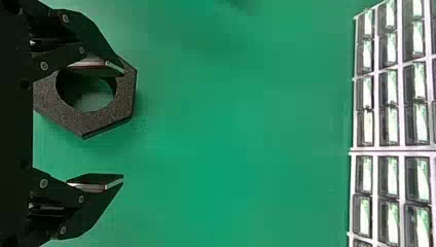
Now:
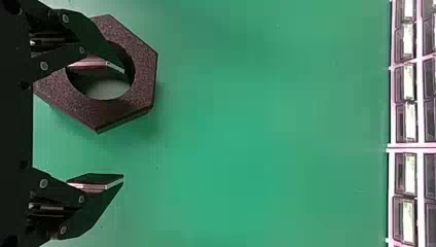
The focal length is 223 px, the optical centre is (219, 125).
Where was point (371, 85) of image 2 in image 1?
[336, 95]
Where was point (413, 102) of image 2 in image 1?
[371, 110]
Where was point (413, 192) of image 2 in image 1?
[369, 191]
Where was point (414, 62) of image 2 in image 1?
[372, 75]
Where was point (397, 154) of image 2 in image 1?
[357, 157]
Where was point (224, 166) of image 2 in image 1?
[198, 168]
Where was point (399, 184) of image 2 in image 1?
[359, 184]
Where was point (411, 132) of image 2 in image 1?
[369, 137]
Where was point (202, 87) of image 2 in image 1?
[178, 98]
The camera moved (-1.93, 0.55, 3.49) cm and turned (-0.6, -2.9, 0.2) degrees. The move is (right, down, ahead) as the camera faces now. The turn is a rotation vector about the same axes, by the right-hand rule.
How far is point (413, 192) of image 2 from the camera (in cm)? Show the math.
Match in image 1: (369, 191)
Lens distortion: small
Corrected for the turn = (369, 191) rotated by (0.6, 2.9, -0.2) degrees = (386, 190)
Parallax in x = 386 - 413 = -27 px
Pixels from centre = 386 - 219 = 167 px
Depth = (focal length * move right - pixels from centre * move ahead) / parallax = (223 * (-1.93) - 167 * 3.49) / (-27) = (-430.39 - 582.83) / (-27) = -1013.22 / (-27) = 37.5 cm
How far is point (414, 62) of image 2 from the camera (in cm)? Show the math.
Match in image 1: (372, 75)
Lens distortion: small
Corrected for the turn = (372, 75) rotated by (0.6, 2.9, -0.2) degrees = (389, 70)
Parallax in x = 389 - 414 = -25 px
Pixels from centre = 389 - 219 = 170 px
Depth = (focal length * move right - pixels from centre * move ahead) / parallax = (223 * (-1.93) - 170 * 3.49) / (-25) = (-430.39 - 593.3) / (-25) = -1023.69 / (-25) = 40.9 cm
